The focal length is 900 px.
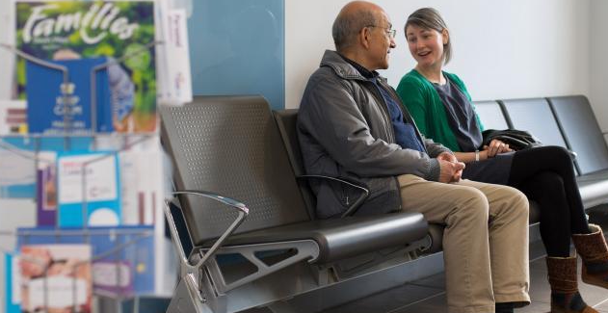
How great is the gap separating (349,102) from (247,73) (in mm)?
464

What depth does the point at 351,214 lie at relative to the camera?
10.7 feet

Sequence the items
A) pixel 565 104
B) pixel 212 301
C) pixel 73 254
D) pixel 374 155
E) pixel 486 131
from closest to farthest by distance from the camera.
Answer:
1. pixel 73 254
2. pixel 212 301
3. pixel 374 155
4. pixel 486 131
5. pixel 565 104

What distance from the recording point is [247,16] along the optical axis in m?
3.49

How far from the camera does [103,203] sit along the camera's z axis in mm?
1483

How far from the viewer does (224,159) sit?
3074 millimetres

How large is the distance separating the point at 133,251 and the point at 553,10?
532 cm

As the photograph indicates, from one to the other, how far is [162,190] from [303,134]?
75.0 inches

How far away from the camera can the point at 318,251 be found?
261 centimetres

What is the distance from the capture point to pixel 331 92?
328 centimetres

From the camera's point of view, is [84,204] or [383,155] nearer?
[84,204]

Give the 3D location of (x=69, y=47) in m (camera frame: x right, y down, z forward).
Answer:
(-0.40, -0.18, 1.52)

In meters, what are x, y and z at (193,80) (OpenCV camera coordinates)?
(-0.40, -0.27, 3.22)

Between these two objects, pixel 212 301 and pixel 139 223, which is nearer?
pixel 139 223

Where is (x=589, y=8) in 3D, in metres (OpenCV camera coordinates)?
(2.15, -1.12, 6.79)

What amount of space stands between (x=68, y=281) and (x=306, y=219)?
1.90 m

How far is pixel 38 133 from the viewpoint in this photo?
1.50m

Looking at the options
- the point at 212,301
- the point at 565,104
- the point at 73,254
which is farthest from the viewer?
the point at 565,104

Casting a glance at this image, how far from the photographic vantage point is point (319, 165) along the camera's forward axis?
10.8ft

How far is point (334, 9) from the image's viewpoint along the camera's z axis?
13.2 ft

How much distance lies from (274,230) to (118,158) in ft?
5.05

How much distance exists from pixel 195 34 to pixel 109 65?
177cm

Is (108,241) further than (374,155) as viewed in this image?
No
